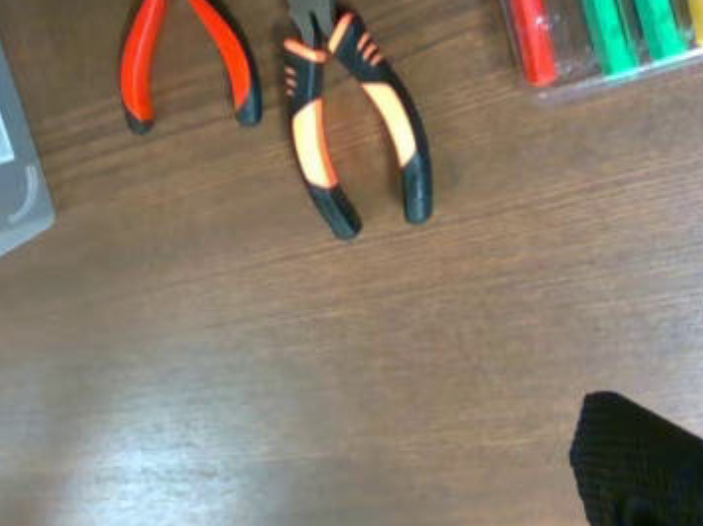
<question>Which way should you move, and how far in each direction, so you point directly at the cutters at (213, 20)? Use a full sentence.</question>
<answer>Lining up the fingers on the cutters at (213, 20) means moving them 2.3 cm left and 2.0 cm up.</answer>
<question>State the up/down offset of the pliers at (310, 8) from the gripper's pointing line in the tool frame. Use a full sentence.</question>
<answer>In the wrist view, the vertical jog that puts the tool tip in line with the pliers at (310, 8) is 2.8 cm up.</answer>
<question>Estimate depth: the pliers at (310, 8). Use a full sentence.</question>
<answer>The camera is separated from the pliers at (310, 8) by 26.7 cm.</answer>
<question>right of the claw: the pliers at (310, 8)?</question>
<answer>yes</answer>
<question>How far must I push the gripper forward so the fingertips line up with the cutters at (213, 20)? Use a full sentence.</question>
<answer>The cutters at (213, 20) lie ahead of the gripper tips, along the gripper axis, by 21.9 cm.</answer>
